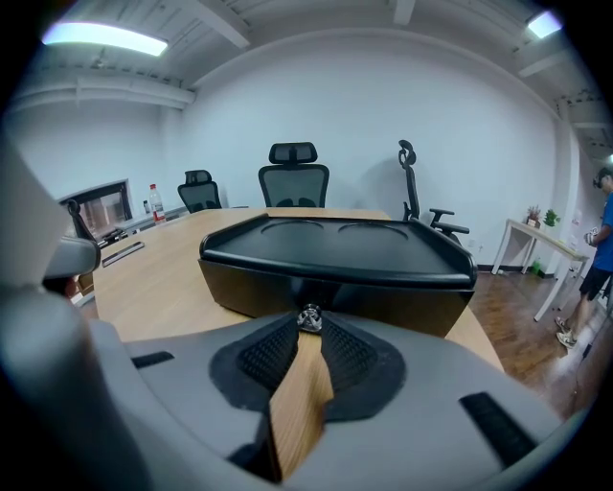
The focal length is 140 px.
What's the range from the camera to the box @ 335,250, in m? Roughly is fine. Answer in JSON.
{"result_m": 0.12}
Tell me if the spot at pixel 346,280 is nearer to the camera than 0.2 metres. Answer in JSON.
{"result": true}
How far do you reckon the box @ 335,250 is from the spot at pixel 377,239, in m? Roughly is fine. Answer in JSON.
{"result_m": 0.05}
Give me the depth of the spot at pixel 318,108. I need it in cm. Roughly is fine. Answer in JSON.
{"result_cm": 114}
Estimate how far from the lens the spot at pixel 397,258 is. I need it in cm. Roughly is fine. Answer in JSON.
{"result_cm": 11}
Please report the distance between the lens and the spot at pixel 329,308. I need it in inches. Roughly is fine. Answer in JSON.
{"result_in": 4}
